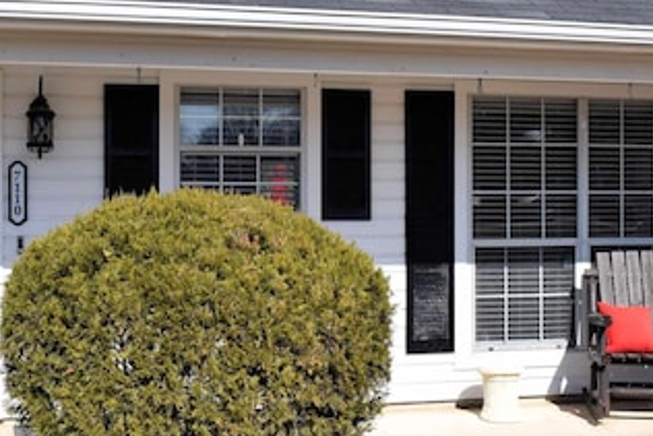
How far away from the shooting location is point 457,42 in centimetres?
671

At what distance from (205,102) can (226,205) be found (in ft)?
8.62

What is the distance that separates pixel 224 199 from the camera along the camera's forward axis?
5299 mm

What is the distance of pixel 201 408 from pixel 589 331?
151 inches

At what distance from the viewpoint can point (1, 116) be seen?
289 inches

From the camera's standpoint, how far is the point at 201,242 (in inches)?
197

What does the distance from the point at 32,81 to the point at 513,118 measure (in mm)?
3332

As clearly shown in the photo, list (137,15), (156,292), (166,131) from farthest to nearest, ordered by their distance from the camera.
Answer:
(166,131)
(137,15)
(156,292)

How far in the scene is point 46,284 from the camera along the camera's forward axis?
16.5ft

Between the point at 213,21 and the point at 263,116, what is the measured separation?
1642 mm

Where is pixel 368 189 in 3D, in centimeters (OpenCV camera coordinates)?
(29, -20, 797)

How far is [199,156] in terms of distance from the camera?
25.3ft

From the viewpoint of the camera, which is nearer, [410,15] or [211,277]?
[211,277]

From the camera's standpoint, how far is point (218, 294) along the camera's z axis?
4883 mm

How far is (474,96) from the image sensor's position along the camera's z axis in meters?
8.20

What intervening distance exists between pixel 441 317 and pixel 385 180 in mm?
1021

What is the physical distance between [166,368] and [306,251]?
31.8 inches

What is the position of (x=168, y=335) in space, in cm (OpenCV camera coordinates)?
(-66, 49, 486)

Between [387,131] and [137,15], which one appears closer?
[137,15]

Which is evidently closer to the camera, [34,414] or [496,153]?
[34,414]

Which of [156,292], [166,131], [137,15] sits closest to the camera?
[156,292]

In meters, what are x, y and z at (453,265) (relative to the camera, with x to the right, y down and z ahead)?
(0.88, 0.33, 8.11)

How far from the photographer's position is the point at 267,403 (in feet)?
16.3
